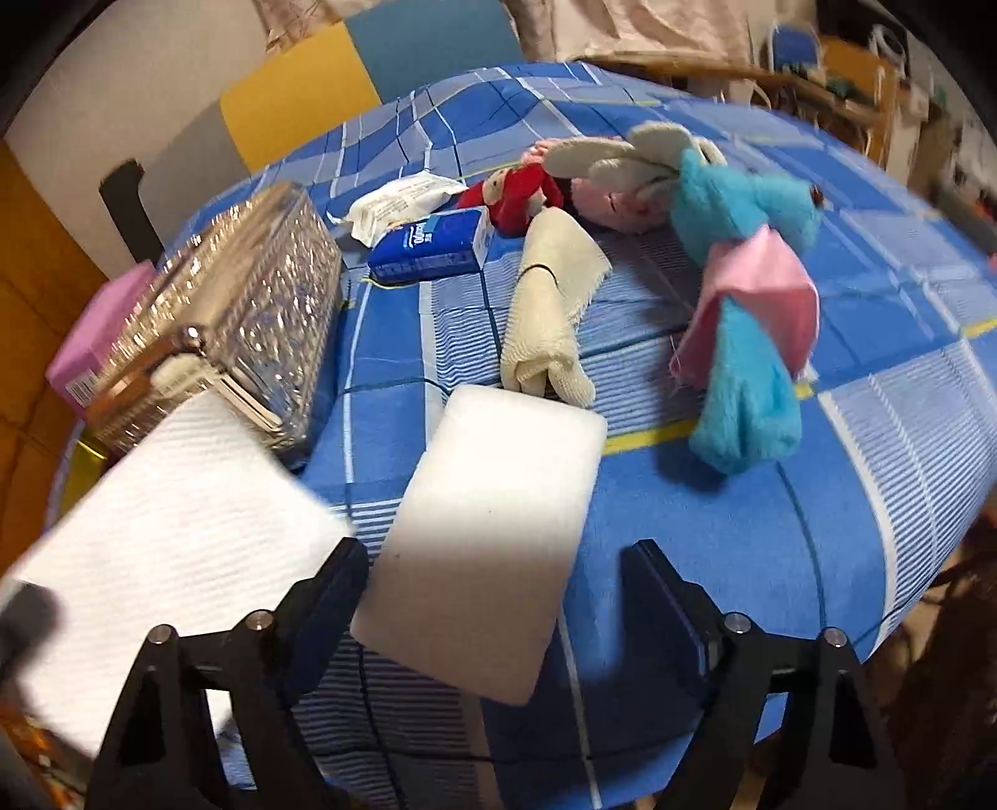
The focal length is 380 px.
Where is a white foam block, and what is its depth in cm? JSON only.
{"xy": [493, 536], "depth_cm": 10.5}
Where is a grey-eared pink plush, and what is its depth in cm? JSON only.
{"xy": [624, 181], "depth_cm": 15.3}
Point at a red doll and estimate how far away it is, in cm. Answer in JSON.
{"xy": [518, 194], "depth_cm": 20.6}
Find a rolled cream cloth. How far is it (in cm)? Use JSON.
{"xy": [552, 312], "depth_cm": 12.8}
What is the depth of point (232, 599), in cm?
9.2
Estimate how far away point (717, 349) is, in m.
0.099
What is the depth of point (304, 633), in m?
0.067
